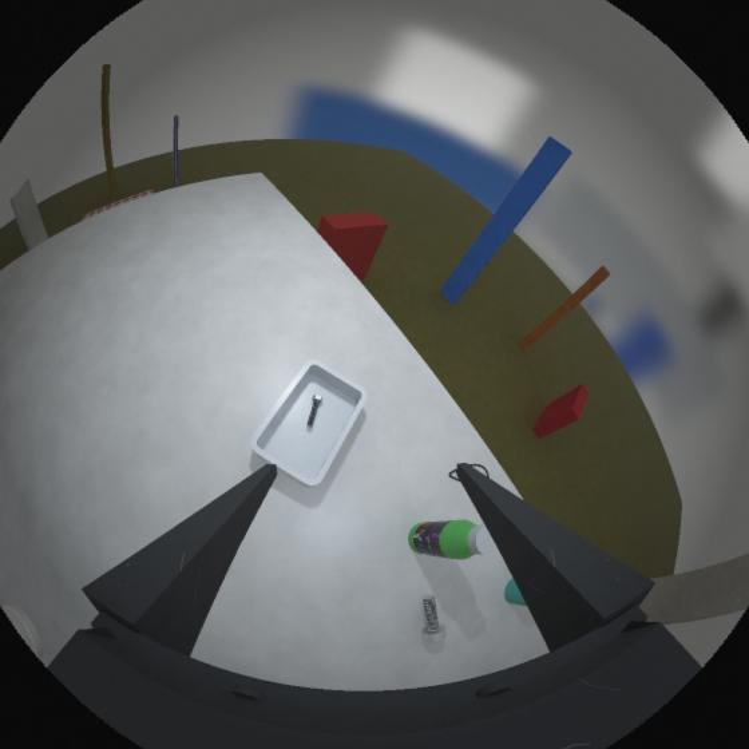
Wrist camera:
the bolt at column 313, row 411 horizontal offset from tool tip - 7cm to the left.
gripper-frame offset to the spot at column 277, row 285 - 15cm to the left; 16cm up; 34cm forward.
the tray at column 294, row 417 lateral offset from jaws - 9cm to the left.
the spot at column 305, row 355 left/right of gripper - Left.
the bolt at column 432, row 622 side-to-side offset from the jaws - 8cm to the right.
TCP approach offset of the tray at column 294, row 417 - 21cm.
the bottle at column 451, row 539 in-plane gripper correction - 8cm to the right; 13cm down.
